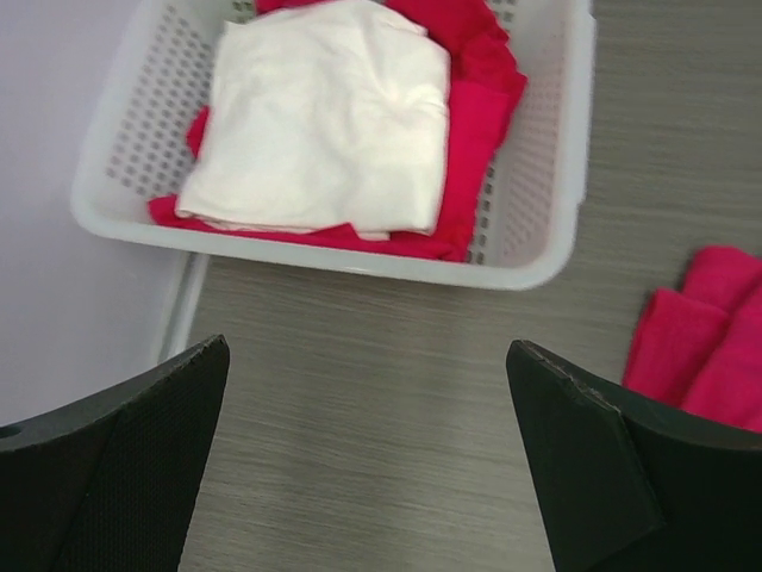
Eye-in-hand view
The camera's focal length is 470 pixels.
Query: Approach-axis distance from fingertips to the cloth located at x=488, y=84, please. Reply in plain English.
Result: The forward offset of the cloth located at x=488, y=84 from the gripper's fingertips along the gripper's axis is 283 millimetres.
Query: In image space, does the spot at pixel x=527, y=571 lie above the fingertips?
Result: No.
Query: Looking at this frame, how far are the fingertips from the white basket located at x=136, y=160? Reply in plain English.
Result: The distance from the fingertips to the white basket located at x=136, y=160 is 319 millimetres.
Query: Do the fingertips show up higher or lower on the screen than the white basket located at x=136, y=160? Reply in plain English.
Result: The fingertips are lower in the photo.
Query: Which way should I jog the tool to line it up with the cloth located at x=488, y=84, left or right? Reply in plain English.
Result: Aligning the TCP with the cloth located at x=488, y=84 requires a shift to the right.
